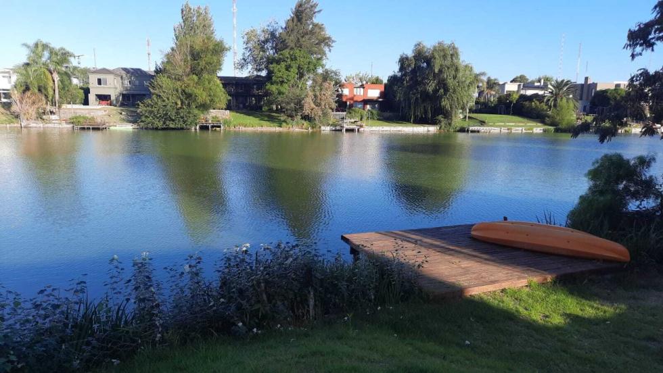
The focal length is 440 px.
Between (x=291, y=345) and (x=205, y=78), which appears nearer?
(x=291, y=345)

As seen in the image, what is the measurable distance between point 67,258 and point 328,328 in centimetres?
778

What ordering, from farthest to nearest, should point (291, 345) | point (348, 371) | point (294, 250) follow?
point (294, 250) > point (291, 345) > point (348, 371)

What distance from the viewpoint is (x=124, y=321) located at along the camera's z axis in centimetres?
557

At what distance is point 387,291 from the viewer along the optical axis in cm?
686

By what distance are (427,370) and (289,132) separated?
4984 centimetres

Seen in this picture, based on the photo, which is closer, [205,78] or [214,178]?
[214,178]

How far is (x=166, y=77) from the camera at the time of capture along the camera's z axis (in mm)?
50906

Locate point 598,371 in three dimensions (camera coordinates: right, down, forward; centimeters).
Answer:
(294, 204, 486)

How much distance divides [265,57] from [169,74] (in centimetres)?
1727

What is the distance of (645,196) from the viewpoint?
415 inches

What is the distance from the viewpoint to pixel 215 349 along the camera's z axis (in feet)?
16.6

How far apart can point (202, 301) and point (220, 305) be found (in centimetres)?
26

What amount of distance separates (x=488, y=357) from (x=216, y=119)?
5179 centimetres

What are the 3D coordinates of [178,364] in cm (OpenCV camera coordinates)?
(-162, 189, 468)

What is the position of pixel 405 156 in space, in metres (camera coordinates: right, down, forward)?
(5.49, -2.23, 32.72)

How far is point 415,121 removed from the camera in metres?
65.7

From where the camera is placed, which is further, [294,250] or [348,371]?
[294,250]

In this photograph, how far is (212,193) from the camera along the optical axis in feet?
59.2

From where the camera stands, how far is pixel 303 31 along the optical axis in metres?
63.5

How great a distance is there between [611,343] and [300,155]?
26.7 meters

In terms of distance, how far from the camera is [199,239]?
12062 millimetres

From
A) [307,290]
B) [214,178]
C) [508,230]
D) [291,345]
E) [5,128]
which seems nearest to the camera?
[291,345]
